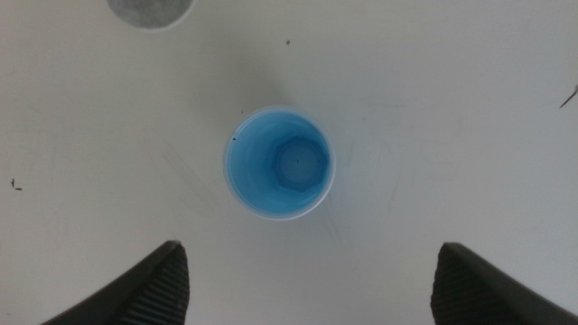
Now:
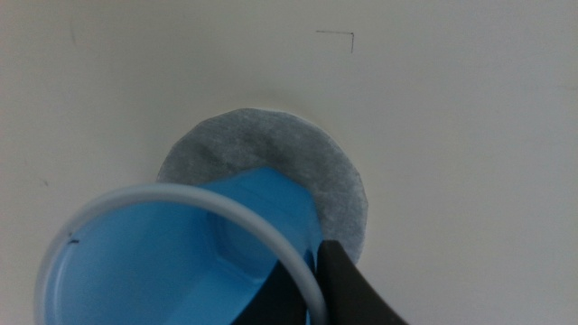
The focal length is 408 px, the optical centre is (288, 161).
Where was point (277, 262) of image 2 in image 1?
on the gripper
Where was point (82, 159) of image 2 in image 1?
out of view
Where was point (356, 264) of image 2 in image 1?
on the gripper
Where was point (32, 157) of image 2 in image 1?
out of view
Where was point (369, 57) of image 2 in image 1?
out of view
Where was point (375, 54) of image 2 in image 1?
out of view
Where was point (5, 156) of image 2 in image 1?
out of view
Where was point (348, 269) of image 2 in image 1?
on the gripper
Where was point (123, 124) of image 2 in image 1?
out of view
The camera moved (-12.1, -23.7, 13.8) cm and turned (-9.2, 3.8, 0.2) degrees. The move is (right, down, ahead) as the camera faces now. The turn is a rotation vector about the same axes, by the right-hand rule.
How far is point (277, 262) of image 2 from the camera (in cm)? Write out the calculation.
In image 1: it moves with the camera, so can't triangulate
Depth by eye ≈ 10.0 cm
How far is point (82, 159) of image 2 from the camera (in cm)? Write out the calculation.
In image 1: out of view, so can't triangulate
Depth by eye ≈ 17.8 cm
